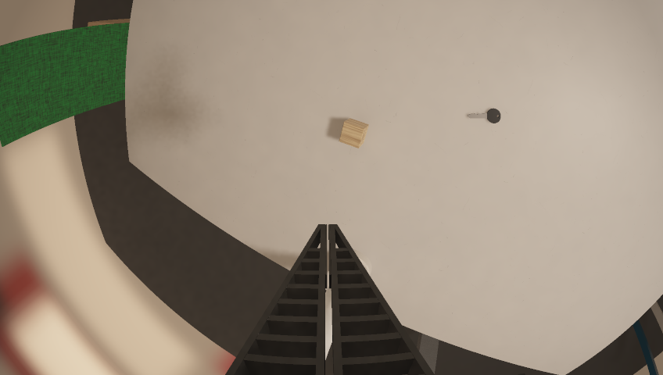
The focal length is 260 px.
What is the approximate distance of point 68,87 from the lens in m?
0.69

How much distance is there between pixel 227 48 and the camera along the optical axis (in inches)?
16.61

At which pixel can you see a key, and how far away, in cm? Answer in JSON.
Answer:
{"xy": [488, 116], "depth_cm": 31.9}

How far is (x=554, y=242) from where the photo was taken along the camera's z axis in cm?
34.8

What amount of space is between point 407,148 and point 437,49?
0.16m

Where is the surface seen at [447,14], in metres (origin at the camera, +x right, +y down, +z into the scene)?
(0.161, -0.241, 0.282)

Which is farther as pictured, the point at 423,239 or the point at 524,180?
the point at 423,239

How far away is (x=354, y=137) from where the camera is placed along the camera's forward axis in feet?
1.25

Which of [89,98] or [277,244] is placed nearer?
[277,244]

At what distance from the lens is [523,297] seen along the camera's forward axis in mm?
415

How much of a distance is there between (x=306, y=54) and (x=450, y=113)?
0.24 meters

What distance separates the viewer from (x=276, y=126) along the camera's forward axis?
1.501ft

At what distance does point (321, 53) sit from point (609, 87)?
474 mm

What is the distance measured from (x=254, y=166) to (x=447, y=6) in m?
0.45

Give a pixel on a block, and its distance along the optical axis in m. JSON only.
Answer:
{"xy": [353, 133], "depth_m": 0.378}

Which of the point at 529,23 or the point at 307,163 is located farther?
the point at 307,163

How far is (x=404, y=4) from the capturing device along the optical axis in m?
0.30

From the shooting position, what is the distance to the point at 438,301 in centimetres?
49.6

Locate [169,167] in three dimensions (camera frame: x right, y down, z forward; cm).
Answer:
(-45.7, -5.6, 63.5)
